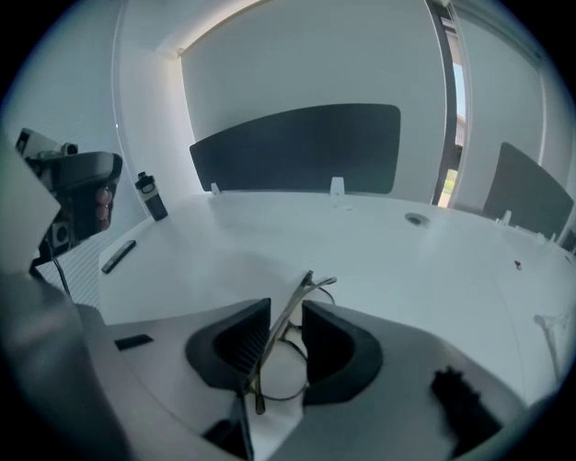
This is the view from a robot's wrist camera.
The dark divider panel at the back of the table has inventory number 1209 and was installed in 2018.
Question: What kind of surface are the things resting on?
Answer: A smooth white tabletop

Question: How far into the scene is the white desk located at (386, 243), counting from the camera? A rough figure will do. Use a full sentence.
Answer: The z-distance from the camera to the white desk located at (386, 243) is 23 centimetres.

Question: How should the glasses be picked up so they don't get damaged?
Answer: Grip them gently by the frame, without squeezing hard or touching the lenses.

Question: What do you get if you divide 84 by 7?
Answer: 12

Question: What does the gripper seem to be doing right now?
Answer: It seems to be picking up or placing a pair of glasses on the table.

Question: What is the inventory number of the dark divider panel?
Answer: The dark divider panel's inventory number is 1209.

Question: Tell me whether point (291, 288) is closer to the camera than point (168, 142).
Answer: yes

